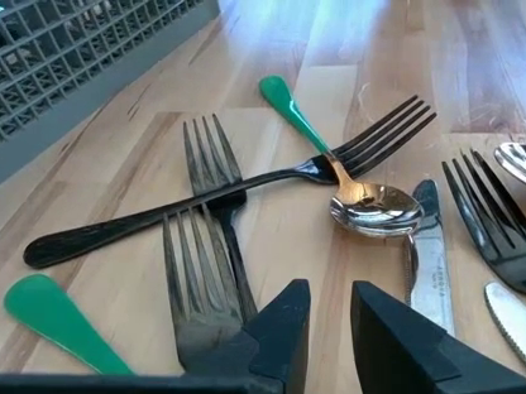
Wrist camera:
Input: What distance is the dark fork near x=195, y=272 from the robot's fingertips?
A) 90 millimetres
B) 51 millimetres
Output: A
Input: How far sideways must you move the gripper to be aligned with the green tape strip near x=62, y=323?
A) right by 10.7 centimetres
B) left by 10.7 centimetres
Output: B
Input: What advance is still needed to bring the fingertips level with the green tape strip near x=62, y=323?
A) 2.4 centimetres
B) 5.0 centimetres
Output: B
